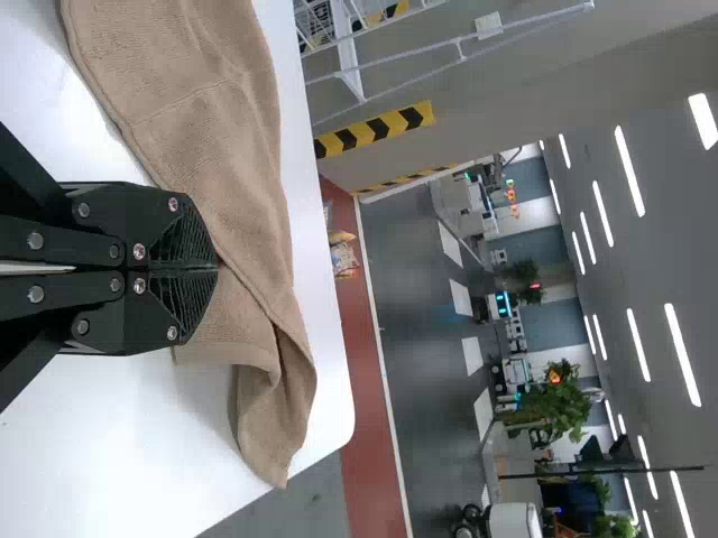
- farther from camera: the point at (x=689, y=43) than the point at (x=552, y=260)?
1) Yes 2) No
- 2) No
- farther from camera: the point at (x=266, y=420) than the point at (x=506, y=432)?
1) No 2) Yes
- 1) No
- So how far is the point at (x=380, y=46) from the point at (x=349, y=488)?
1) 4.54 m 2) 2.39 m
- 2) 2.39 m
